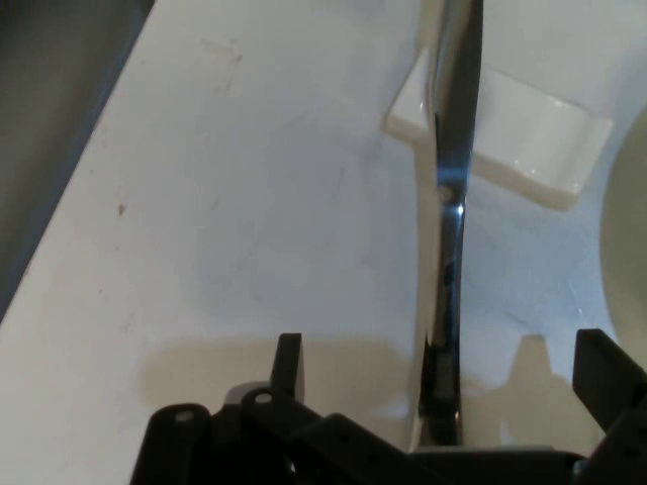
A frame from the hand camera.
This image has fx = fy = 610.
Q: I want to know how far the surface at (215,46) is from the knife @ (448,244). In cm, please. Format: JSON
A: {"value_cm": 12.7}
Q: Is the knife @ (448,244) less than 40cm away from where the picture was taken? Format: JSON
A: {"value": true}
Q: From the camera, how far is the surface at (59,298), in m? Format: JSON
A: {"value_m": 0.248}
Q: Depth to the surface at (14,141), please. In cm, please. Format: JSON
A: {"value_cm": 49.9}
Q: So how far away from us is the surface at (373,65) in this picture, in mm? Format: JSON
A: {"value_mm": 248}
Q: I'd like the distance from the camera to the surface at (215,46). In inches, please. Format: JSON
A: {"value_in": 10.2}
